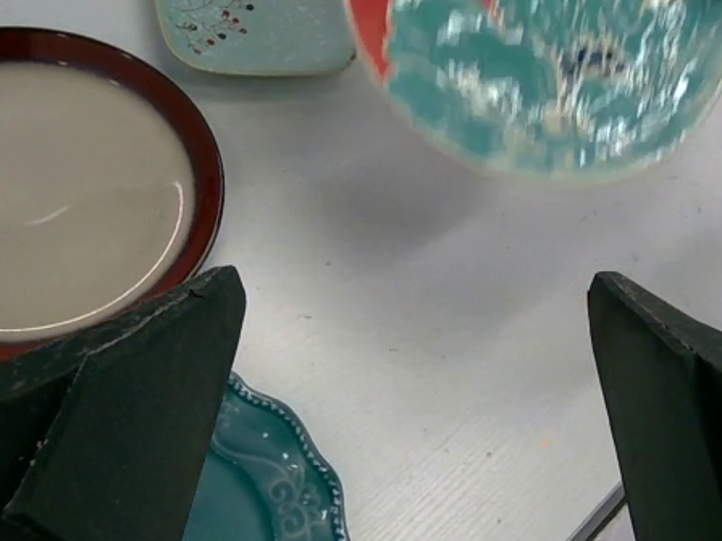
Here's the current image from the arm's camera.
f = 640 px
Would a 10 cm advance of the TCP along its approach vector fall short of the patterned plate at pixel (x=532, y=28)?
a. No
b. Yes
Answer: b
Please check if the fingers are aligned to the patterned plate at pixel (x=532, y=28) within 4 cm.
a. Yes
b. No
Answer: b
